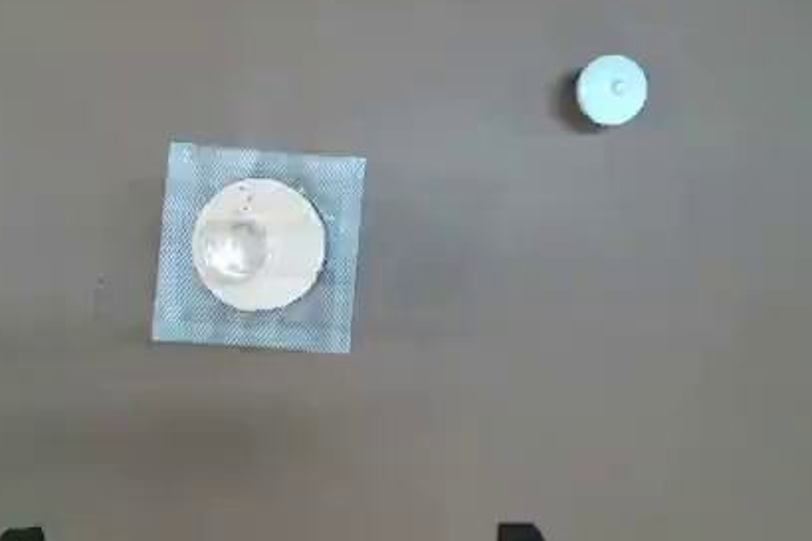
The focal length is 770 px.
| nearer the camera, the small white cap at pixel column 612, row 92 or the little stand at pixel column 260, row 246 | the little stand |
